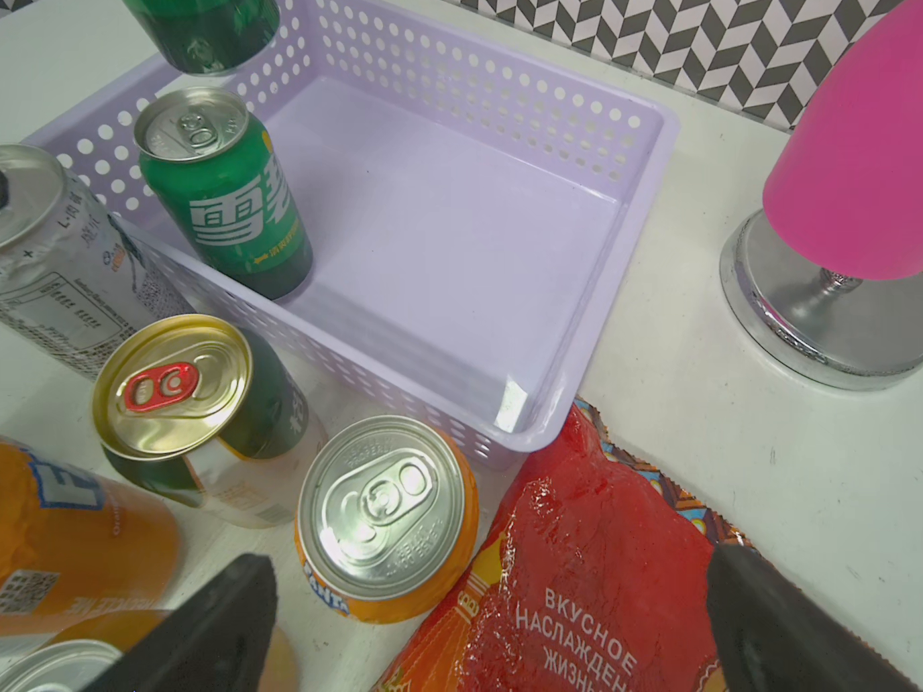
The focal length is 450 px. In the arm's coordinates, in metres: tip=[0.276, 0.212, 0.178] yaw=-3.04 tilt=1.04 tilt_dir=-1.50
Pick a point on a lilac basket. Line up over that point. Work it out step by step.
Lilac basket: at (471, 167)
Where the gripper would land: (447, 598)
Offset right in the image ≈ 0.016 m
Offset up in the image ≈ 0.286 m
Image right, in the arm's axes = (cos(yaw), sin(yaw)) = (cos(-3.04), sin(-3.04)) = (-0.995, -0.101)
Image up, in the arm's axes = (-sin(yaw), cos(yaw)) = (0.101, -0.995)
Move = offset right · image right + offset up · image up = 0.016 · (-0.995, -0.101) + 0.286 · (0.101, -0.995) = (0.013, -0.286) m
Goal = tip + move = (0.276, 0.212) + (0.013, -0.286) = (0.289, -0.074) m
Distance to move = √(0.013² + (-0.286)²) = 0.286 m
Lined up already (within 0.02 m)? 0.286 ≥ 0.02, so no
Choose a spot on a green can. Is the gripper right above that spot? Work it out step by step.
Green can: at (208, 162)
Where the gripper would land: (447, 598)
Offset right in the image ≈ -0.127 m
Offset up in the image ≈ 0.169 m
Image right, in the arm's axes = (cos(yaw), sin(yaw)) = (cos(-3.04), sin(-3.04)) = (-0.995, -0.101)
Image up, in the arm's axes = (-sin(yaw), cos(yaw)) = (0.101, -0.995)
Move = offset right · image right + offset up · image up = -0.127 · (-0.995, -0.101) + 0.169 · (0.101, -0.995) = (0.143, -0.155) m
Goal = tip + move = (0.276, 0.212) + (0.143, -0.155) = (0.419, 0.057) m
Distance to move = √(0.143² + (-0.155)²) = 0.211 m
Lined up (within 0.02 m)? 0.211 ≥ 0.02, so no
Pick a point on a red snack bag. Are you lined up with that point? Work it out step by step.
Red snack bag: at (574, 606)
Where the gripper would land: (447, 598)
Offset right in the image ≈ 0.054 m
Offset up in the image ≈ -0.003 m
Image right, in the arm's axes = (cos(yaw), sin(yaw)) = (cos(-3.04), sin(-3.04)) = (-0.995, -0.101)
Image up, in the arm's axes = (-sin(yaw), cos(yaw)) = (0.101, -0.995)
Move = offset right · image right + offset up · image up = 0.054 · (-0.995, -0.101) + (-0.003) · (0.101, -0.995) = (-0.054, -0.002) m
Goal = tip + move = (0.276, 0.212) + (-0.054, -0.002) = (0.222, 0.210) m
Distance to move = √((-0.054)² + (-0.002)²) = 0.054 m
Lined up (within 0.02 m)? 0.054 ≥ 0.02, so no
